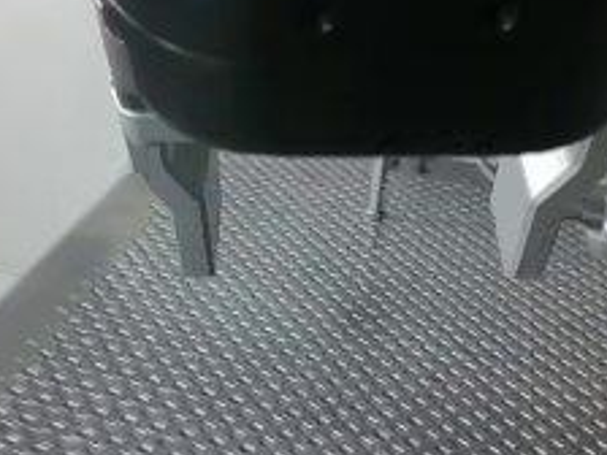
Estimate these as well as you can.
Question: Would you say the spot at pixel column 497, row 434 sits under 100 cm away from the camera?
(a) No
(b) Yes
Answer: b

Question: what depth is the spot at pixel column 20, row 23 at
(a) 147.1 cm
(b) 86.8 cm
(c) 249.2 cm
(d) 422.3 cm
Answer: a

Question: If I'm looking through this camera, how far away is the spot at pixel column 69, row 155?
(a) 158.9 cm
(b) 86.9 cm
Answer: a

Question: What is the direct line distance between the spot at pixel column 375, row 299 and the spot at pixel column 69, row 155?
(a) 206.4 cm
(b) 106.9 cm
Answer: b

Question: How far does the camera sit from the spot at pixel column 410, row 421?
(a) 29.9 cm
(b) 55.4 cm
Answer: b

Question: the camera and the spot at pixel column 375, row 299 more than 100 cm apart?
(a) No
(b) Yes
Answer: a

